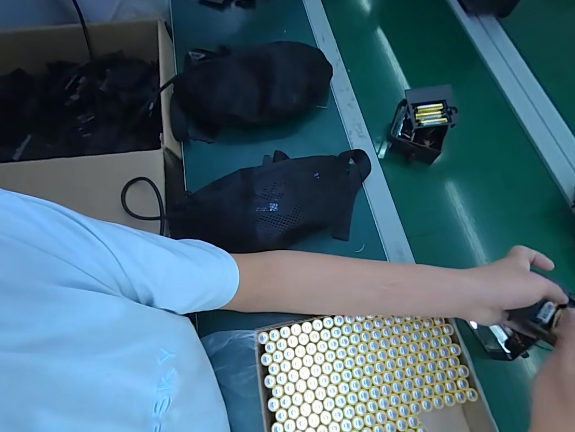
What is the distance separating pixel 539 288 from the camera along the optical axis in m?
0.314

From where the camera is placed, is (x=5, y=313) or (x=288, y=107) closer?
(x=5, y=313)

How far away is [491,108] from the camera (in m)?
0.649

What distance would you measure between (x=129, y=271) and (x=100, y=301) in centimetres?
3.9

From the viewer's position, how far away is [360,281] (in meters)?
0.360

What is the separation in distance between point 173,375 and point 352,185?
37.3cm

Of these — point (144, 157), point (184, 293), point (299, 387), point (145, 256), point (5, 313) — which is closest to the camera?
point (5, 313)

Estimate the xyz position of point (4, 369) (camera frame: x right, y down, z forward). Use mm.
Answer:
(-151, 82, 161)

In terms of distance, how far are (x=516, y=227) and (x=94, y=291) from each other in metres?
0.708

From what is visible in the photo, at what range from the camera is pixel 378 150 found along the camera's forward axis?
1.841ft

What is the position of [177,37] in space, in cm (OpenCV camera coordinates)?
(-27.6, -44.8, 75.2)

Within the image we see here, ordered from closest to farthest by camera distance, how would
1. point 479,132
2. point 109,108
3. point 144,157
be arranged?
point 144,157 < point 109,108 < point 479,132

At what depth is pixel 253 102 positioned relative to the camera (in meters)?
0.525

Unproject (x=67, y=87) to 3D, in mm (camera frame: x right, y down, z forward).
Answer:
(-472, -275, 643)

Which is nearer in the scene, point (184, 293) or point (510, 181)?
point (184, 293)

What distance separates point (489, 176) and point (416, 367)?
0.501m

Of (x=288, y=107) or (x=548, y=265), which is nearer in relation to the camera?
(x=548, y=265)

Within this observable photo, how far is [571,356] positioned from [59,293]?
1.424 feet

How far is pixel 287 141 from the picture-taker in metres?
0.545

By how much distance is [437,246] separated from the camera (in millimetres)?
522

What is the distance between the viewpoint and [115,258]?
0.251 meters

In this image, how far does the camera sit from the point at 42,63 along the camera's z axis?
2.217 feet

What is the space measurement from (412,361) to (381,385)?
0.048m
